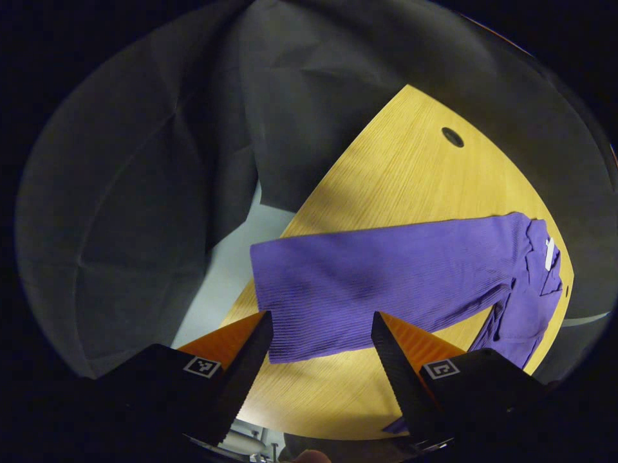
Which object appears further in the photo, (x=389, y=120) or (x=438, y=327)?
(x=389, y=120)

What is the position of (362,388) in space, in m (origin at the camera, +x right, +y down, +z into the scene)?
(0.060, 0.211, 0.168)

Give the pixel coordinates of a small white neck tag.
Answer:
(548, 253)

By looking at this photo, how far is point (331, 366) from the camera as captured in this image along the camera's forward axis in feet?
0.571

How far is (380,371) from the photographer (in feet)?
0.577

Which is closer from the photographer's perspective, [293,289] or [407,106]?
[293,289]

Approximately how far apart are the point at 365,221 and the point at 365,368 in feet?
0.627

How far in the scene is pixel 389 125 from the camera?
0.262 meters

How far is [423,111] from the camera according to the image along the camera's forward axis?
28.7 cm

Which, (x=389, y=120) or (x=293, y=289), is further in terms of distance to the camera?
(x=389, y=120)

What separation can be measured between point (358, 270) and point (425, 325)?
11.8cm

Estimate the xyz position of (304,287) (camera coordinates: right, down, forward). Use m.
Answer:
(-0.004, 0.061, 0.189)

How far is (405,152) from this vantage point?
0.822ft

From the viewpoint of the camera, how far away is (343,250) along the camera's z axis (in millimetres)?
205

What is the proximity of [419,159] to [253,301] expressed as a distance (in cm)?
29.8

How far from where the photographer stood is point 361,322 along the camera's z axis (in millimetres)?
183

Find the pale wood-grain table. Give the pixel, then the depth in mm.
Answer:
(405, 173), 241 mm

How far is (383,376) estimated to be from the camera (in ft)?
0.570

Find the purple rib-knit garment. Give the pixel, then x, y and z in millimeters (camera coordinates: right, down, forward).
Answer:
(424, 276), at (133, 58, 206)

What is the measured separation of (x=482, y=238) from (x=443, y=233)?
0.305 ft
